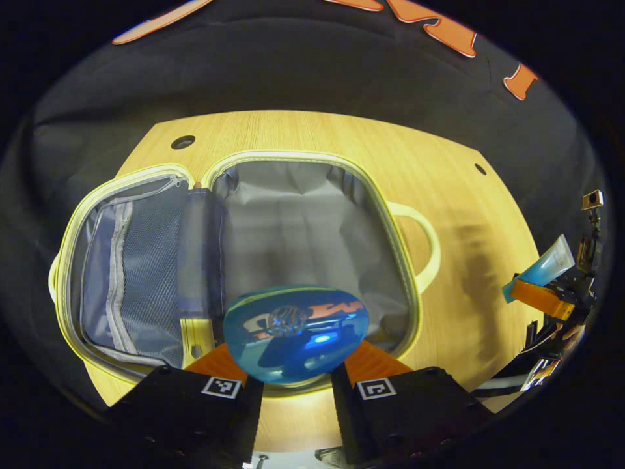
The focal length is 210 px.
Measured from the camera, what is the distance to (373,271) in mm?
253

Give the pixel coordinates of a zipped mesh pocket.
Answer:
(143, 273)

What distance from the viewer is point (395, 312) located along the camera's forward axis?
212 millimetres

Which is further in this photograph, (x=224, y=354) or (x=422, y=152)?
(x=422, y=152)

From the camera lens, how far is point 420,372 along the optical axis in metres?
0.066

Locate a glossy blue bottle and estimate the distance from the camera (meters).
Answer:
[296, 332], 0.078 meters

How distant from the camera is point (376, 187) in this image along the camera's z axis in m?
0.258

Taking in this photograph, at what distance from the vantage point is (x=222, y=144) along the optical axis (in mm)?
372

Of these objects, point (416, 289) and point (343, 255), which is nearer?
point (416, 289)

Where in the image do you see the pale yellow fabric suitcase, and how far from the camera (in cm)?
(248,260), 24.9 cm

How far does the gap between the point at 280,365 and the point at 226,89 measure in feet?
1.775

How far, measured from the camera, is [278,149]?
0.384 metres

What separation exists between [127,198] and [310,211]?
29.4cm

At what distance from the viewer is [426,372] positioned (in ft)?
0.211

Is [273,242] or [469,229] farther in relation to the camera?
[469,229]

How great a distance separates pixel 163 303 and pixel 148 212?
0.504ft

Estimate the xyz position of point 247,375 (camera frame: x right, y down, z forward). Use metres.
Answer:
(-0.030, 0.077, 0.075)

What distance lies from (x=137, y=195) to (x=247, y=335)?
31.2 cm

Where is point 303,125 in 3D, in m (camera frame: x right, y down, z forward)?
(-0.018, -0.298, 0.438)

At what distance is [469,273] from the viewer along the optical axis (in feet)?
0.996
